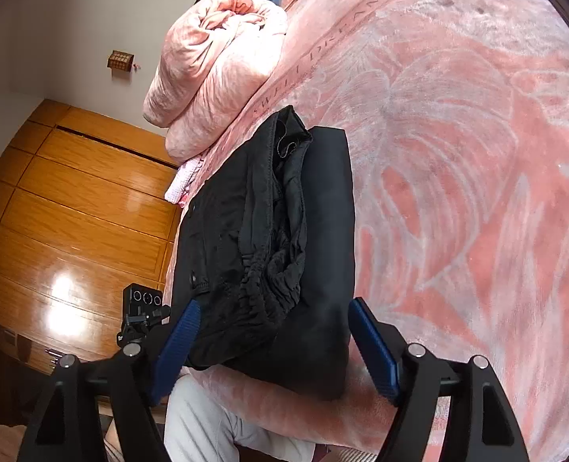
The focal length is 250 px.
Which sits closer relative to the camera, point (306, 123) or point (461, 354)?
point (461, 354)

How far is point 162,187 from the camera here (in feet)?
7.053

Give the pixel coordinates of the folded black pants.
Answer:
(273, 233)

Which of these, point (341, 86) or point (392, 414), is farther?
point (341, 86)

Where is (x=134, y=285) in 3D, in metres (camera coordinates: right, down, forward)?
(-0.285, 0.101, 0.394)

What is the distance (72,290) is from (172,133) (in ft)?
5.066

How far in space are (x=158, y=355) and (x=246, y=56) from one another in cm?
73.0

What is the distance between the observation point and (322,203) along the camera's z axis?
17.4cm

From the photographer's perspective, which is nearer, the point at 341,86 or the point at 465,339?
the point at 465,339

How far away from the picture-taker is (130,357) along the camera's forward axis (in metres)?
0.063

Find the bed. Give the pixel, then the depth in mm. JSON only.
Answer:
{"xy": [472, 178], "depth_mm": 113}

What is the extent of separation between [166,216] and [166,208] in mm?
86

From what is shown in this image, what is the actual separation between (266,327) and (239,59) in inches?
27.56

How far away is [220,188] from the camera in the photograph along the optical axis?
226 mm

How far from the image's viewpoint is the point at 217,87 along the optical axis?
2.069 feet

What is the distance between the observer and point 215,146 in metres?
0.834

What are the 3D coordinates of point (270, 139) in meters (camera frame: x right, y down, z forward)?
(-0.010, -0.067, 0.170)

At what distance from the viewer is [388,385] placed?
0.064 metres

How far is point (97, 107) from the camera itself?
1.821 m
